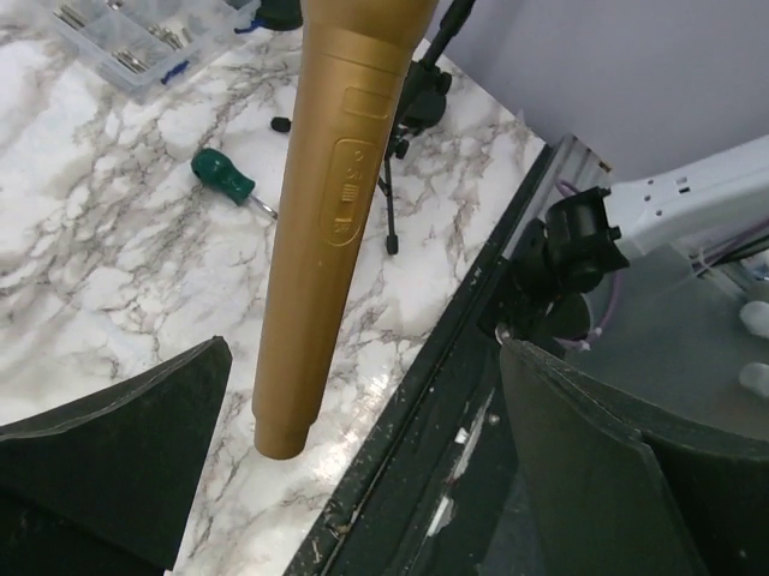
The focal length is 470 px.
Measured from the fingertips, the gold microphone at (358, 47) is 0.093 metres away.
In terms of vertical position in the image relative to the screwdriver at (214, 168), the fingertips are further down.
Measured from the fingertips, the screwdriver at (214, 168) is 0.357 metres away.
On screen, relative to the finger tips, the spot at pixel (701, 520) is lower.
